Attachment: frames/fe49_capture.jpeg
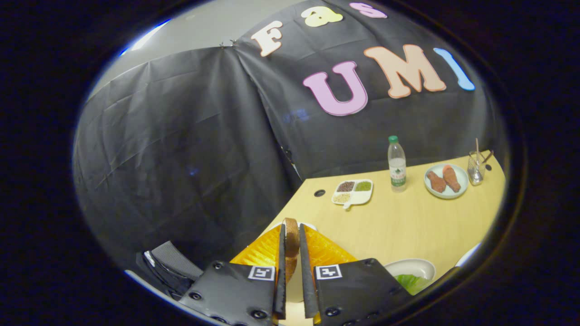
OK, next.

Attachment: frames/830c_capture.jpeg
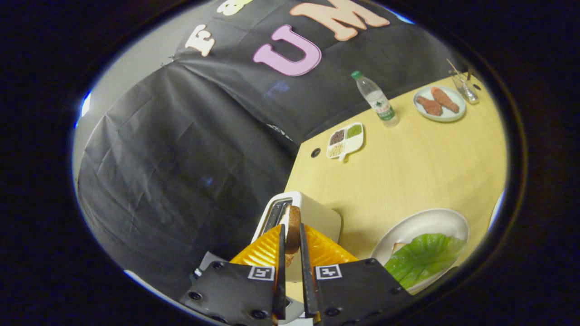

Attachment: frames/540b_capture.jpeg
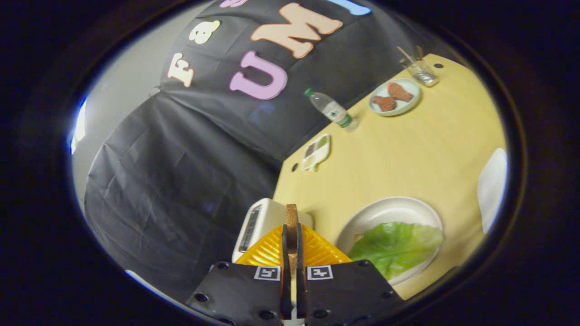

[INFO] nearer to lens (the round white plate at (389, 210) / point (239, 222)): the round white plate at (389, 210)
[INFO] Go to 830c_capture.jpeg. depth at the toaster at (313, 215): 26.2 centimeters
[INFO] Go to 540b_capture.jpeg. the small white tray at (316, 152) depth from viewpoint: 59.3 centimeters
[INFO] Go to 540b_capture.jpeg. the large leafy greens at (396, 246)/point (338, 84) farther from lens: point (338, 84)
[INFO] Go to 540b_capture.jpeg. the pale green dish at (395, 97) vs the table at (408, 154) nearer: the table
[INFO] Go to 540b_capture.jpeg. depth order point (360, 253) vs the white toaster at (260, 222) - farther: the white toaster at (260, 222)
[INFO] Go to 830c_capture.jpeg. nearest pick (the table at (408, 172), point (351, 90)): the table at (408, 172)
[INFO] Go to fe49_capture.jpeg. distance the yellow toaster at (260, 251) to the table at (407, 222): 43.6 centimeters
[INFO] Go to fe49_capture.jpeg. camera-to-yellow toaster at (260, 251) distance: 9.1 centimeters
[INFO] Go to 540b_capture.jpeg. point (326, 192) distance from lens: 42.6 centimeters
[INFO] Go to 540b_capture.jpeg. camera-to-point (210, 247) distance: 67.5 centimeters
